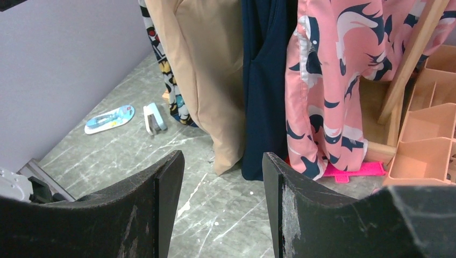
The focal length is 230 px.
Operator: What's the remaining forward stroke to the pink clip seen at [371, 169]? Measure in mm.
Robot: Around 150 millimetres forward.
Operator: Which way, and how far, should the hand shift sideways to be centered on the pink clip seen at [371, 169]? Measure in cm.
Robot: 27.8 centimetres to the right or so.
